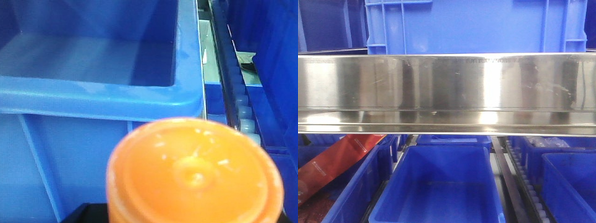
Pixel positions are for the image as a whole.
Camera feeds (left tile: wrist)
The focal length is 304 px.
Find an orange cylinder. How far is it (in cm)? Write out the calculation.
Pixel: (193, 179)
Opposite edges: (108, 207), (282, 207)
Size in the image = 282 - 108 = 174 px
True size ≈ 4.3 cm
Depth = focal length × true size / size in the image = 304 × 4.3 / 174 = 7.5 cm
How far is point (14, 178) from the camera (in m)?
0.234
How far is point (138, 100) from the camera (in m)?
0.166
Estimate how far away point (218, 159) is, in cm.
8.3
